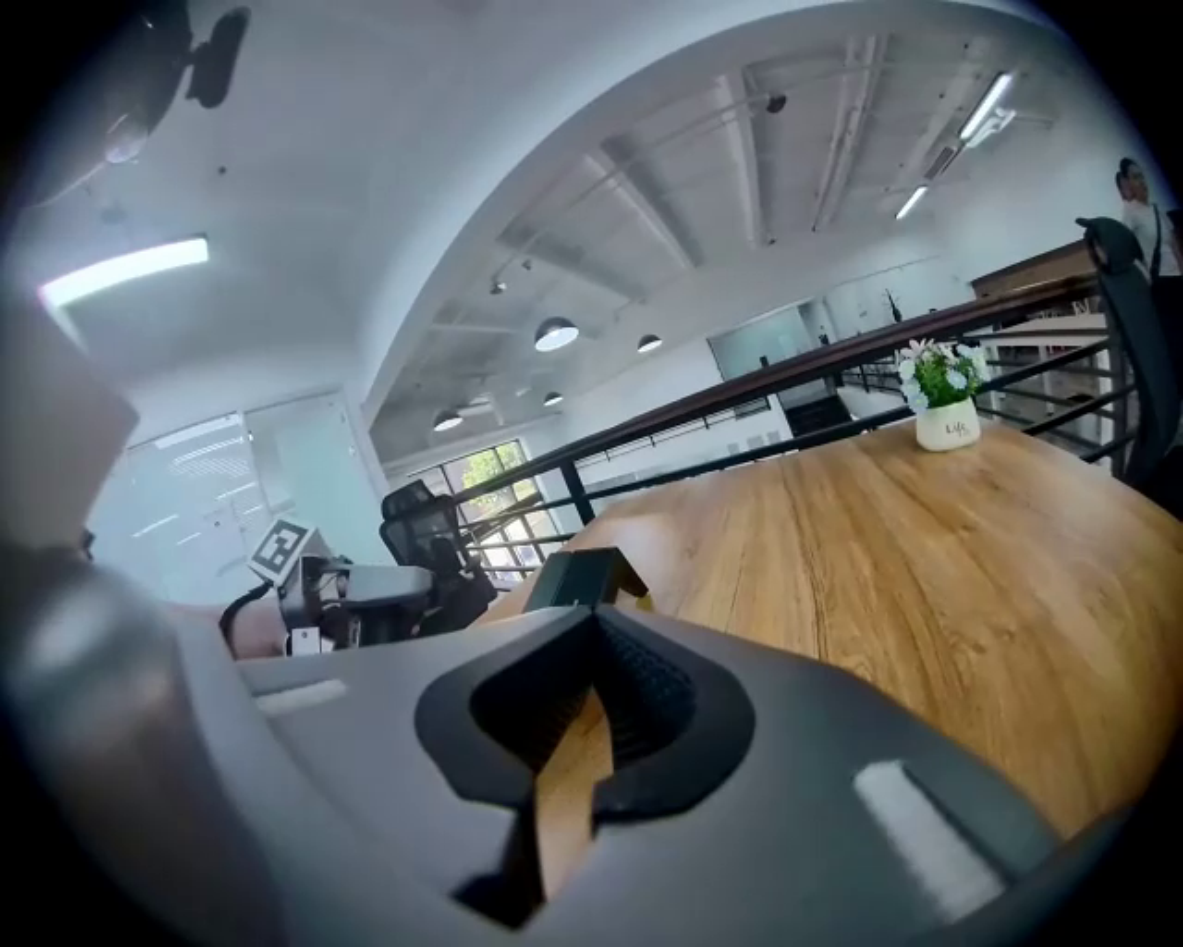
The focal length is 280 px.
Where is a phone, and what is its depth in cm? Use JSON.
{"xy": [583, 578], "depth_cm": 33.4}
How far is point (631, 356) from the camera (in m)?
5.92
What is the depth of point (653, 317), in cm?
547.9
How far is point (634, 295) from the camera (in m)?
5.08
